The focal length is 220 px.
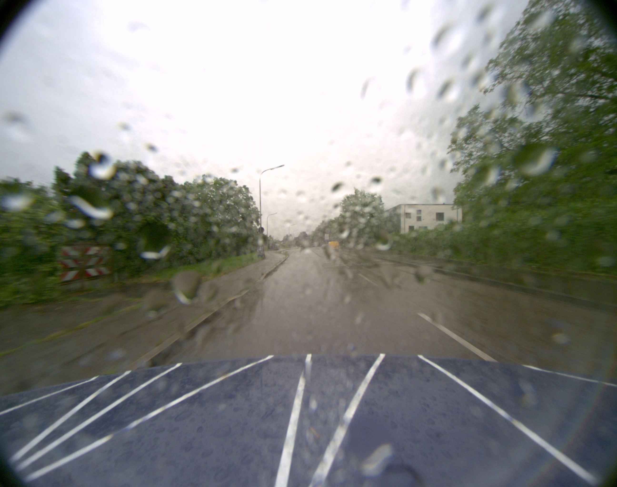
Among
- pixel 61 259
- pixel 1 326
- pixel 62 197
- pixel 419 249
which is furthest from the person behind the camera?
pixel 419 249

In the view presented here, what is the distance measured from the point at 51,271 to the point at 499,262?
54.6 feet

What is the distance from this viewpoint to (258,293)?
7.64 metres

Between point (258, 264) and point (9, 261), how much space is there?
11715mm

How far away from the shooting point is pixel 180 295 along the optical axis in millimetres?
6721

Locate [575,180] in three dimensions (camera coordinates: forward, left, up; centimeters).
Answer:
(1162, -1427, 352)

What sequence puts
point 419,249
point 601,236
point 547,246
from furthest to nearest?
point 419,249, point 547,246, point 601,236

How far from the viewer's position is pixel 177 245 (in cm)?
1139

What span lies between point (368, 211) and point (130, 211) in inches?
1943

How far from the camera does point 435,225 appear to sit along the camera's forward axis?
165 feet

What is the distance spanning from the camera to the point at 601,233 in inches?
265

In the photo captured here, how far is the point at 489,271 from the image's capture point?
11481 millimetres

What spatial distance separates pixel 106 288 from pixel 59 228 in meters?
2.96

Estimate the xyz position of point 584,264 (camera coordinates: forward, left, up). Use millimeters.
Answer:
(7167, -9083, -596)

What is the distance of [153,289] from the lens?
7643 mm

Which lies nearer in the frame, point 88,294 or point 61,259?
point 61,259

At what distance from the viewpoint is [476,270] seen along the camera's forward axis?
11.0 meters

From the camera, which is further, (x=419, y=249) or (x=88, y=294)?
(x=419, y=249)

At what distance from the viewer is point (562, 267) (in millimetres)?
7882

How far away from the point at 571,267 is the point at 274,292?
34.2ft

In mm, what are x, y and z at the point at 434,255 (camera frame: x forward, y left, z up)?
(17586, -10143, -764)

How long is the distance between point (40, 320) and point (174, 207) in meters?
8.08

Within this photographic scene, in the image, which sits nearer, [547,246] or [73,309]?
[73,309]
